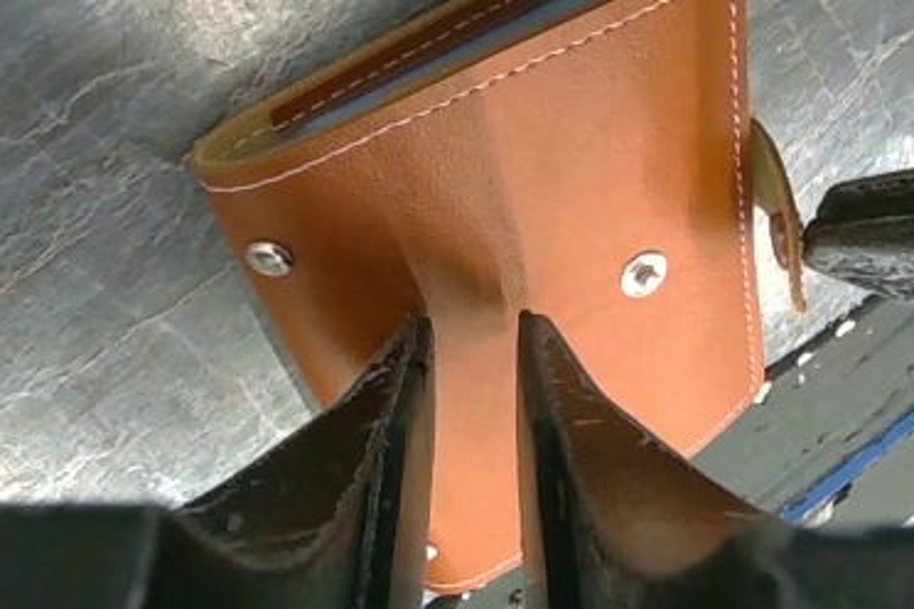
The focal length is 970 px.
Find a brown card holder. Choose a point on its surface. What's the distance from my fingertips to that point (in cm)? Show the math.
Where the fingertips would meet: at (470, 346), depth ≈ 14.9 cm
Brown card holder: at (509, 185), depth ≈ 14.1 cm
Ahead = object depth - fingertip depth = 14.1 - 14.9 = -0.8 cm
Right of the fingertips ≈ 0.6 cm
Down from the fingertips ≈ -2.4 cm
Straight-line distance = √(ahead² + right² + down²) = √((-0.8)² + 0.6² + (-2.4)²) = 2.6 cm
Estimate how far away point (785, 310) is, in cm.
23.3
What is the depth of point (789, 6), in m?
0.186
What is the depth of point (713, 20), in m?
0.144
